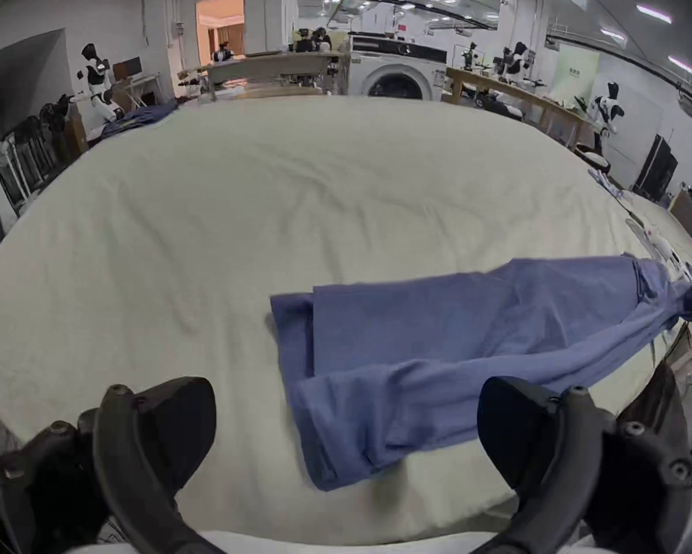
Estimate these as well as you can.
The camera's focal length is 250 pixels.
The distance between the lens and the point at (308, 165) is 35 centimetres.
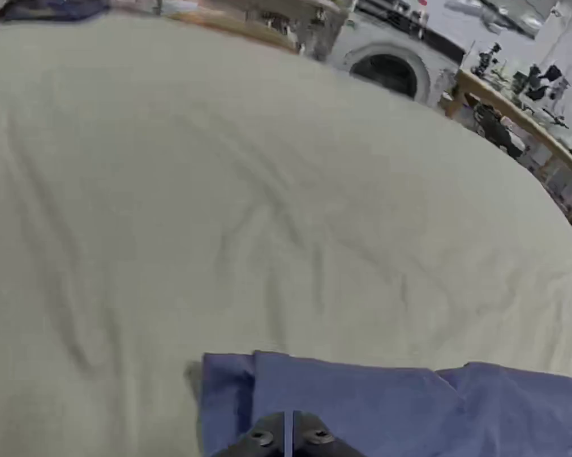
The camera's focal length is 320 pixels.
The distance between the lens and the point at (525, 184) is 93 centimetres.
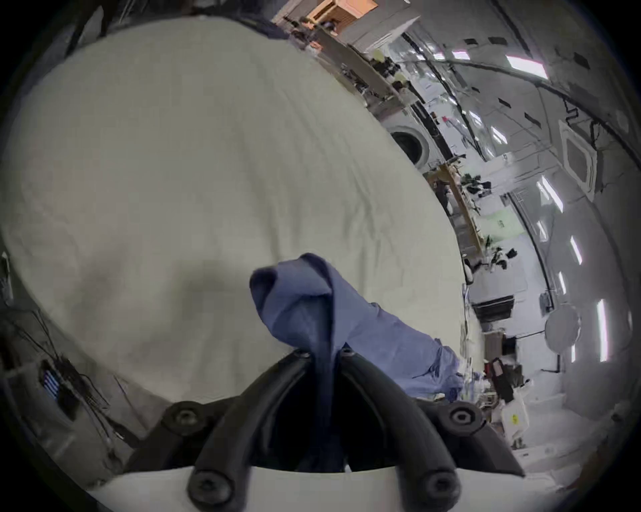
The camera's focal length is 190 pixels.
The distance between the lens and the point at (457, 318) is 67 centimetres.
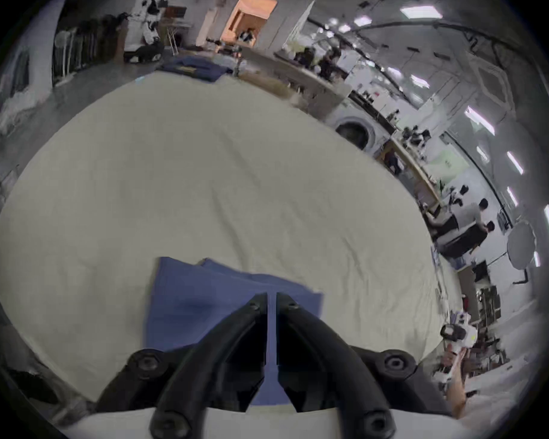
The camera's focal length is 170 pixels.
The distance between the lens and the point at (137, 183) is 21 centimetres.
